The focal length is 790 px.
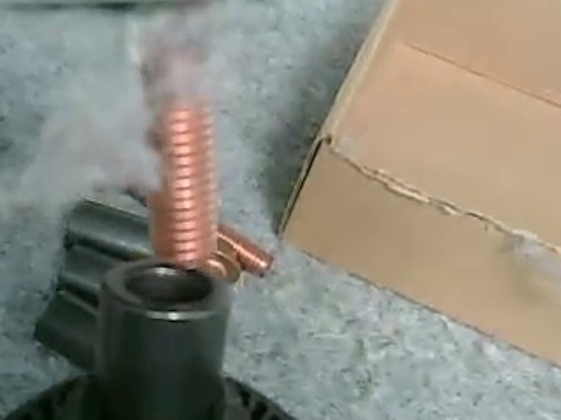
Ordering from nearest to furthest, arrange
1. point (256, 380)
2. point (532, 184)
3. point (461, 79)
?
point (256, 380), point (532, 184), point (461, 79)

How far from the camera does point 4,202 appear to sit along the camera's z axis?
0.265 metres

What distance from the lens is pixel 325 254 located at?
28.6 cm

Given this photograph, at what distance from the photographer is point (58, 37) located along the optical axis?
1.077 ft

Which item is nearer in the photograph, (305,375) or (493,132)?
(305,375)

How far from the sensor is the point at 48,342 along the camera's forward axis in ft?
0.752

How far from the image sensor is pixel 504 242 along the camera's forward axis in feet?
0.835

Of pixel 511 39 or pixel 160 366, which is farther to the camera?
pixel 511 39

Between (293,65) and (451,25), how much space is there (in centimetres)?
7.5

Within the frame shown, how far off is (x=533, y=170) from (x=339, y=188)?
0.417 ft

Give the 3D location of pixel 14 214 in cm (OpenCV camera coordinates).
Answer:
(-9.1, 0.1, 26.3)

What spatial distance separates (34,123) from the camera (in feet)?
0.963

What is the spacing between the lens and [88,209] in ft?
0.842

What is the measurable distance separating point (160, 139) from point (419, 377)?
0.180 meters

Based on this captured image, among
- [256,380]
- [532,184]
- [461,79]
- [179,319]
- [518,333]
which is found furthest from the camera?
[461,79]

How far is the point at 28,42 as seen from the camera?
32.2cm

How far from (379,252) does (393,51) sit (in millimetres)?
140

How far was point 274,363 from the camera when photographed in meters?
0.254

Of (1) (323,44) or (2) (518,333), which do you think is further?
(1) (323,44)

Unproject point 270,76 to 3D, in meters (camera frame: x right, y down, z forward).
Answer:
(-0.004, -0.059, 0.350)

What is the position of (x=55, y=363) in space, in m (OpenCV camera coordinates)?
(-0.068, 0.046, 0.232)

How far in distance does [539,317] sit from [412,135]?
105mm

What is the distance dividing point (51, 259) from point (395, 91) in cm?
18.1
